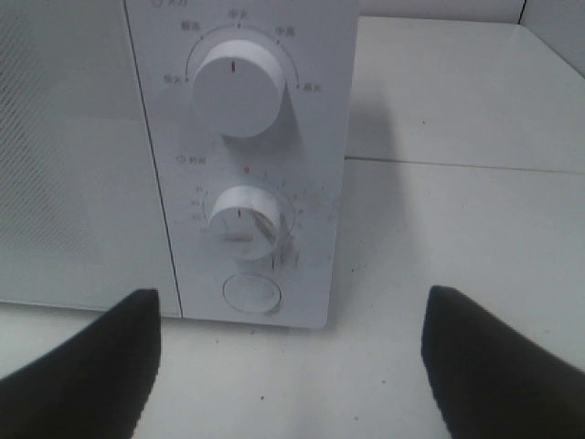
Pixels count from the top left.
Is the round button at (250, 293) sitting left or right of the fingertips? left
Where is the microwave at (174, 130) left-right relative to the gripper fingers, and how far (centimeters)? left 5 cm
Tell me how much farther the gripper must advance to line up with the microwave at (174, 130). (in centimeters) 11 cm
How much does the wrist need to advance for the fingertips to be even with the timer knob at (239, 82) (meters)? 0.08 m
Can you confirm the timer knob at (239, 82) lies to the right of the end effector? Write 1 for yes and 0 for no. 0
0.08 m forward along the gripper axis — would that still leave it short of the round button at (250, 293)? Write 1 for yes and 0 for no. 1
